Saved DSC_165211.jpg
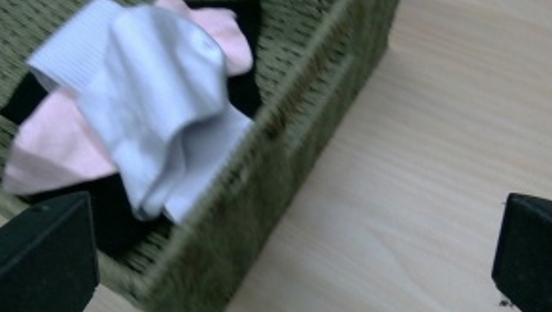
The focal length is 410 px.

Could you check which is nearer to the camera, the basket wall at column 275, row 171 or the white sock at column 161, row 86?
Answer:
basket wall
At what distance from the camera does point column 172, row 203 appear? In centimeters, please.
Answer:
24.0
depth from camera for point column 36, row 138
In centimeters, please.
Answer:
25.4
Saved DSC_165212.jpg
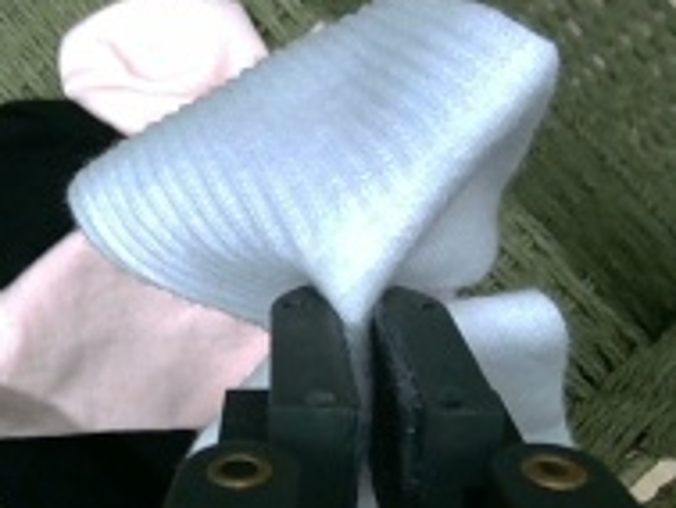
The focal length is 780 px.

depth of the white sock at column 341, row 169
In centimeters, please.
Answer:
11.9
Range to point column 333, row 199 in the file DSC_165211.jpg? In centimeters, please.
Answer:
26.9
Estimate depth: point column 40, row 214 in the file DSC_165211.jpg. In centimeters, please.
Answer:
7.4
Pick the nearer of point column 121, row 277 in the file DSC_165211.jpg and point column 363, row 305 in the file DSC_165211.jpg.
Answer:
point column 121, row 277 in the file DSC_165211.jpg
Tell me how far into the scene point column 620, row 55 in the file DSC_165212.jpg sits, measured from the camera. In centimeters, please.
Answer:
25.9
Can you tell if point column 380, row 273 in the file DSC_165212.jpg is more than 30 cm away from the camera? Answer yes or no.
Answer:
no
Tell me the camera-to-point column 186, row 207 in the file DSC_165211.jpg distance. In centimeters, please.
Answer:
23.8
